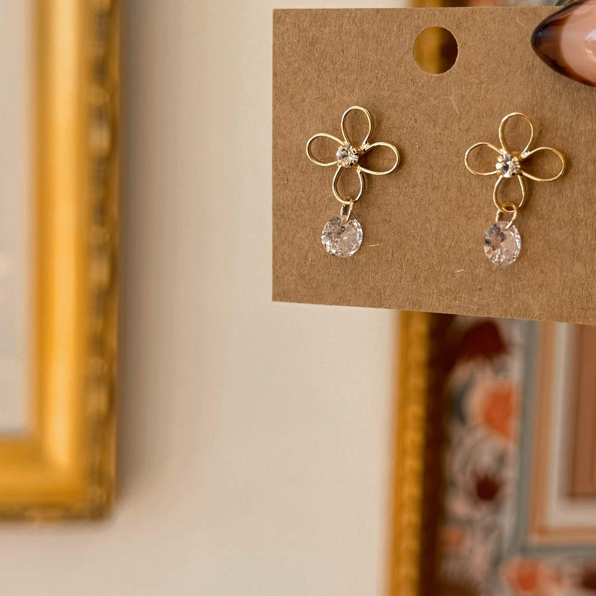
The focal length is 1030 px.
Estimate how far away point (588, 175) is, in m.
0.146
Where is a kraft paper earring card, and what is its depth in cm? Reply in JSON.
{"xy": [438, 168], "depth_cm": 14.9}
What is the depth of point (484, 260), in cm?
14.8
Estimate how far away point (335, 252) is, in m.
0.151
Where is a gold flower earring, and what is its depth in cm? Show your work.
Position in the image: (507, 174)
Edges: (499, 264), (519, 111)
Apparent size = sqrt((519 - 499)^2 + (264 - 111)^2) = 154 px
True size ≈ 2.2 cm
Distance = focal length * true size / apparent size = 1030 * 2.2 / 154 = 14.7 cm
